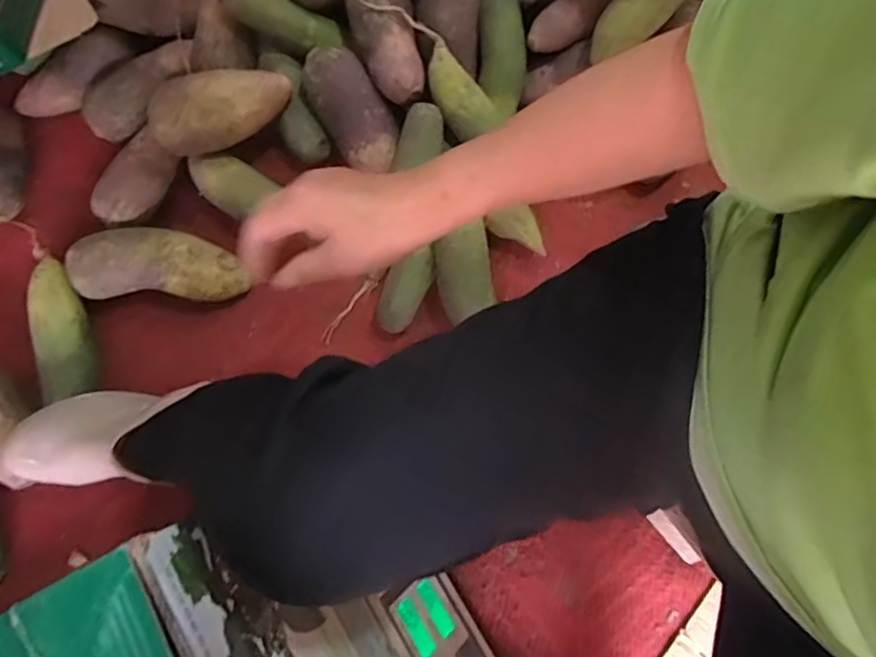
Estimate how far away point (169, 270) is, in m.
0.660
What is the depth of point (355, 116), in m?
0.686
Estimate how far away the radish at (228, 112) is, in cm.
67.7
